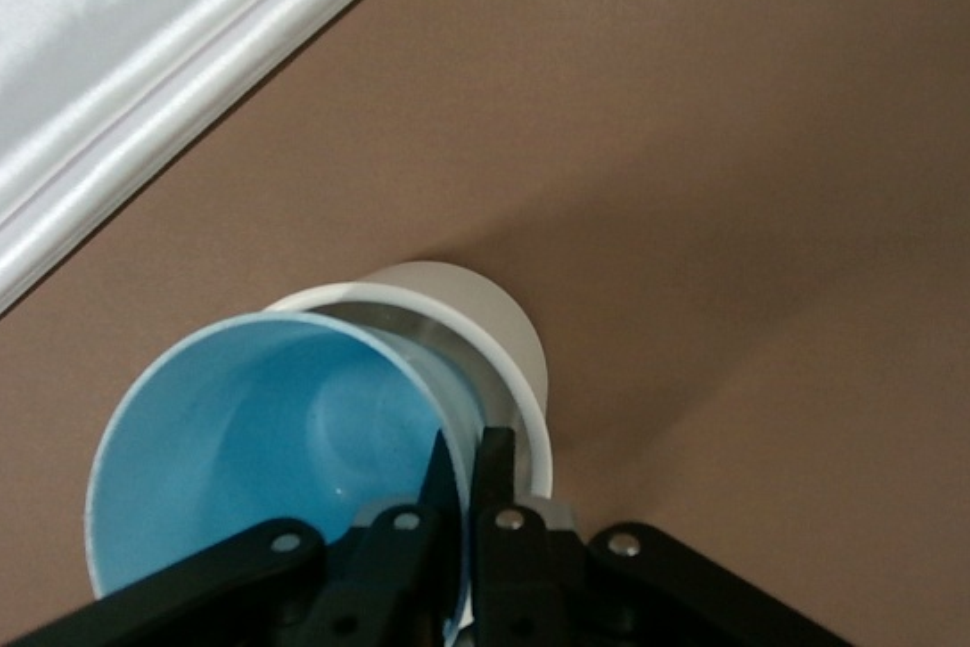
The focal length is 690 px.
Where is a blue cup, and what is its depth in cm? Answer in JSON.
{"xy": [277, 414], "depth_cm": 18.7}
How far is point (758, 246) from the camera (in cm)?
24.4
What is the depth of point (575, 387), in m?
0.25
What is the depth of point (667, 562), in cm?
10.6
